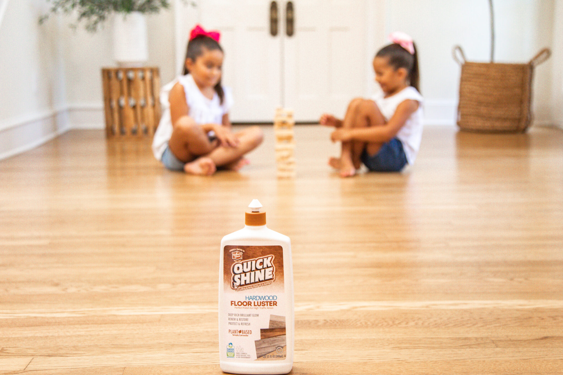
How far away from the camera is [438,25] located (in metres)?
4.88

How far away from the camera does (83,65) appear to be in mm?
4774

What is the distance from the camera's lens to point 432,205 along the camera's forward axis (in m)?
2.19

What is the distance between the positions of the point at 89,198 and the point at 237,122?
279 cm

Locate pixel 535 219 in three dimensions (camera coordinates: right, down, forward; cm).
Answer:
(76, 9, 198)

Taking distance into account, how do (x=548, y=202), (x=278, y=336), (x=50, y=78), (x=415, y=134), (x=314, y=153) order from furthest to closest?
1. (x=50, y=78)
2. (x=314, y=153)
3. (x=415, y=134)
4. (x=548, y=202)
5. (x=278, y=336)

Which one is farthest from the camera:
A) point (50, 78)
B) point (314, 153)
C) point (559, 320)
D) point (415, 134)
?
point (50, 78)

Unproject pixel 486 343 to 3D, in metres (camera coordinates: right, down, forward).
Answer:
(0.34, 0.26, 1.09)

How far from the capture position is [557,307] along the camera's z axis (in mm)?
1251

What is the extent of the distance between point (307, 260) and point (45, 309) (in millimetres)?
600

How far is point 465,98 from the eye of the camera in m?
4.48

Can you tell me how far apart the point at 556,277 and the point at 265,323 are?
2.55ft

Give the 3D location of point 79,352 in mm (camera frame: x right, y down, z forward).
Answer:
(-325, 266, 1061)

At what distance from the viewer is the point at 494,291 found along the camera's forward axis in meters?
1.34

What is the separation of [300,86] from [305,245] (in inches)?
136

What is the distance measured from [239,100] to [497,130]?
1880mm

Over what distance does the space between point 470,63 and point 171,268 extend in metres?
3.44

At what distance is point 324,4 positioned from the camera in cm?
492

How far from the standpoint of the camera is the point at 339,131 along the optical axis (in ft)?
9.02

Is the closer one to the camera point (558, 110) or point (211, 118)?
point (211, 118)

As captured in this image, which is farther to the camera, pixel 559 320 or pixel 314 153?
pixel 314 153

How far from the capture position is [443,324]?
117 cm

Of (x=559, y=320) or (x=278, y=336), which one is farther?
(x=559, y=320)
